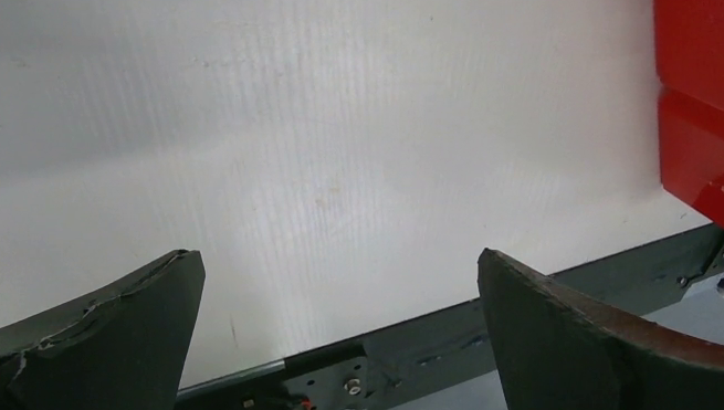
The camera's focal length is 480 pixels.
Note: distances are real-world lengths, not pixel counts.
How far is it from pixel (460, 12) over to pixel (555, 185)? Tell me briefly.
=> roughly 6.6 inches
How far is it from pixel (31, 252) over to pixel (62, 193)? Tell me briefly.
=> roughly 1.6 inches
How far is it from pixel (515, 163) over to pixel (229, 97)? Tell me briefly.
=> roughly 7.7 inches
Who is nearer to the camera, pixel (515, 163) or pixel (460, 12)? Tell me briefly.
=> Pixel (460, 12) is closer to the camera.
Estimate the distance from the camera to pixel (555, 185). Tell me briefly.
=> 14.0 inches from the camera.
From where this photo was taken, how far away is pixel (62, 193)? Tell me briefly.
=> About 8.7 inches from the camera.
In this picture, how far from the camera is pixel (31, 252)? Tell me briefly.
=> The depth is 9.2 inches.
